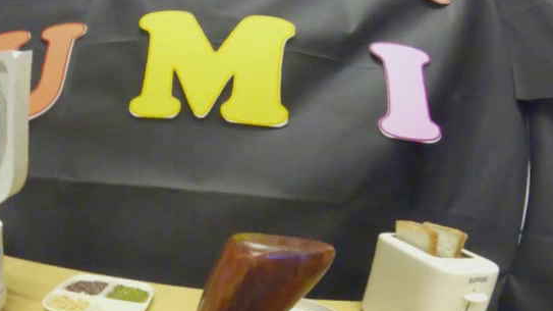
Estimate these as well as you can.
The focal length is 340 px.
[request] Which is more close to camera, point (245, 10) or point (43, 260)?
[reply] Point (43, 260)
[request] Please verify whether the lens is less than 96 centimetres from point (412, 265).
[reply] Yes
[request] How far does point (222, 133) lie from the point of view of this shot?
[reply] 69.8 centimetres
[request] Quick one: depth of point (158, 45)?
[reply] 68.5 centimetres
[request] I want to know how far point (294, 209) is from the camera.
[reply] 71.1 centimetres
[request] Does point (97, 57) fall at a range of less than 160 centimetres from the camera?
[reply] Yes
